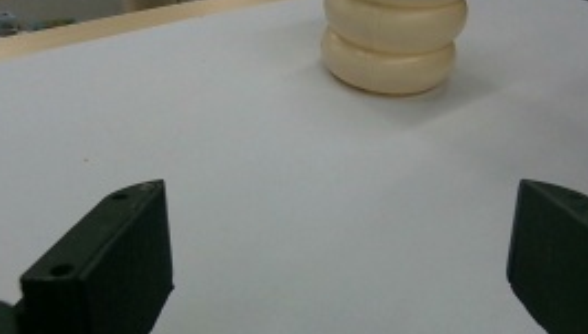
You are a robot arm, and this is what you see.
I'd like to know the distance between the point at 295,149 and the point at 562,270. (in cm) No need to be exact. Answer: 22 cm
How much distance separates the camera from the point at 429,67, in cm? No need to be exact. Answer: 34 cm
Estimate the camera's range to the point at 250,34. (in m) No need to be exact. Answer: 0.43 m
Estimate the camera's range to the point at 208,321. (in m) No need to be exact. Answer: 0.20 m
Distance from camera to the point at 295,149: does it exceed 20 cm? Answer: yes
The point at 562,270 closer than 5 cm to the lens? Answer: no
